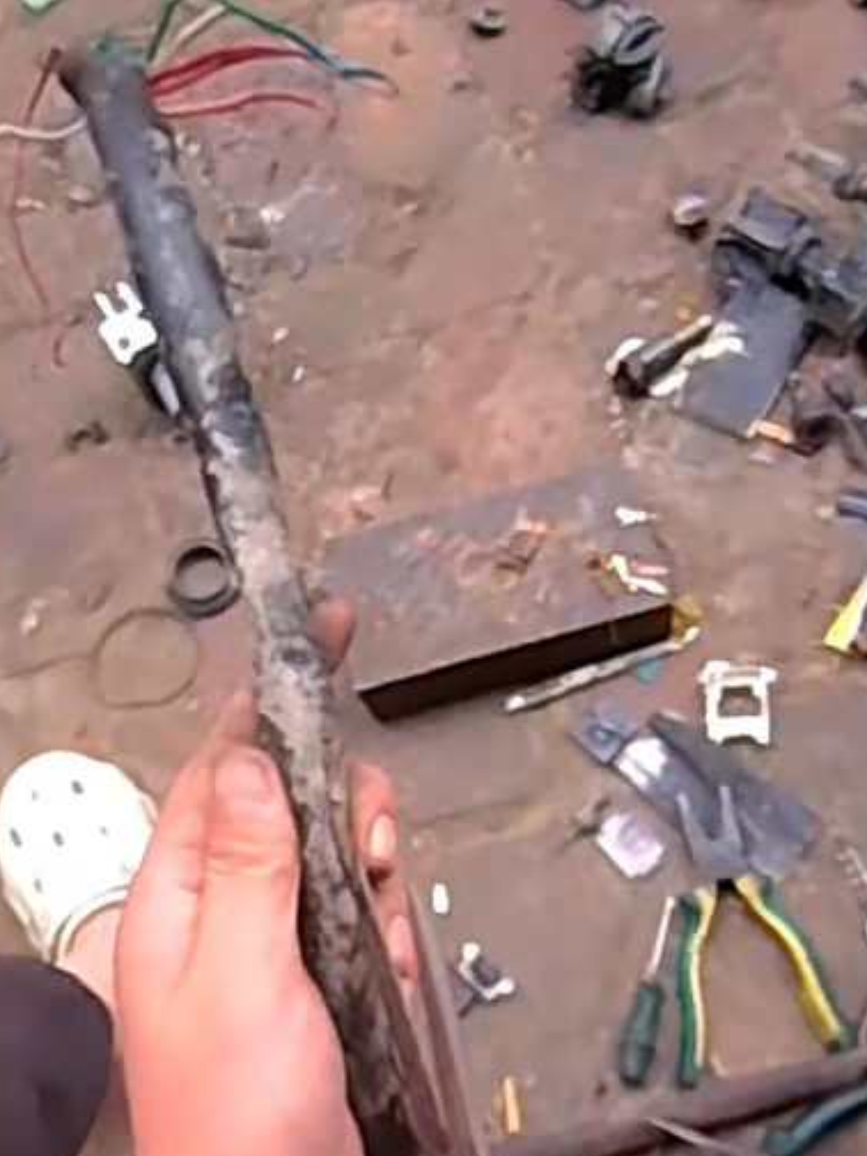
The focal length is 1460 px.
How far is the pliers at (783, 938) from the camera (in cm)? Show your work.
Edges: (725, 786), (682, 1084)
Actual size across the line of sight: about 19.6 cm
Size in the image = sqrt((725 - 682)^2 + (1084 - 786)^2) = 301 px
Depth = focal length * actual size / size in the image = 1460 * 19.6 / 301 = 95.1 cm
